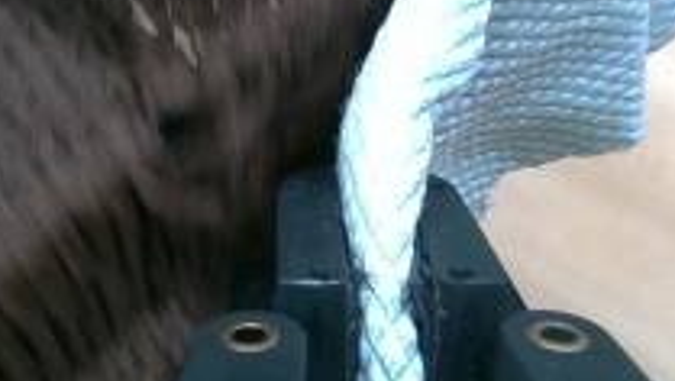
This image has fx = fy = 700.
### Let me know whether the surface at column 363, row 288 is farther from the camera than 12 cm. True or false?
False.

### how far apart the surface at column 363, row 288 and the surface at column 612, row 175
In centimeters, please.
~16.8 cm.

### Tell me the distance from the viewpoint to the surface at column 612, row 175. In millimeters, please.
~229 mm.

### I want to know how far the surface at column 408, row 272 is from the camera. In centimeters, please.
~8.6 cm.

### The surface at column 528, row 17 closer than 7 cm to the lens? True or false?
False.

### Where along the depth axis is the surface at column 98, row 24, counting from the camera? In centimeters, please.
~24.5 cm.

